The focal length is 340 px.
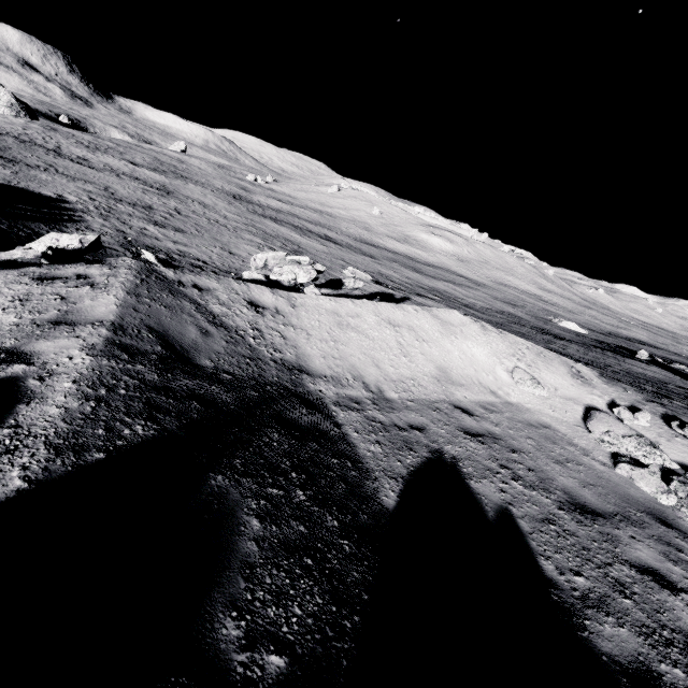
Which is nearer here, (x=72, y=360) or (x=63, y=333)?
(x=72, y=360)

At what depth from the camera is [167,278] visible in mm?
7875

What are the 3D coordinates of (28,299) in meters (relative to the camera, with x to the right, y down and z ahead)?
(-5.53, -0.78, 6.03)

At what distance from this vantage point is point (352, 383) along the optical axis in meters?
7.74

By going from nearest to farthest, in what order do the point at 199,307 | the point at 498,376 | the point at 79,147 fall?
the point at 199,307 < the point at 498,376 < the point at 79,147

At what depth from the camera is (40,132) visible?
60.8 m

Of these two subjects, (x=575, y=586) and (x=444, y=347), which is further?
(x=444, y=347)

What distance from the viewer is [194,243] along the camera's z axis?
31531 mm

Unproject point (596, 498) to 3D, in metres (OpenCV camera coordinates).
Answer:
(4.66, 2.85, 6.36)

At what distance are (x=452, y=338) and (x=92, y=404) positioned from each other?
9.53 meters

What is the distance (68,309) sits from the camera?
18.9ft

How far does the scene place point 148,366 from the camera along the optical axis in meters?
5.02

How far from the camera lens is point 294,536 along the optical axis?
11.5 ft

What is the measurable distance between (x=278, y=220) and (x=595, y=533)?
64.2 metres

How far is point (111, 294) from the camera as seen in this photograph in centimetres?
629

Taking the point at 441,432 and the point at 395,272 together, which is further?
the point at 395,272

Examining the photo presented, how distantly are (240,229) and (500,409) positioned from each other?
1671 inches

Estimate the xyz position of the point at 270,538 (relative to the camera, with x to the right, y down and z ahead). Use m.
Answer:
(-0.72, 1.89, 3.35)

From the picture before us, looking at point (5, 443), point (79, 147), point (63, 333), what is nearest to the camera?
point (5, 443)

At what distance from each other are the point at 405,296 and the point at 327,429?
3599cm

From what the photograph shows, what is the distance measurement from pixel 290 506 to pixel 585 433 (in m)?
8.41

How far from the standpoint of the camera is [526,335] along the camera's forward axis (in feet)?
124

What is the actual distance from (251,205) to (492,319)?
2001 inches
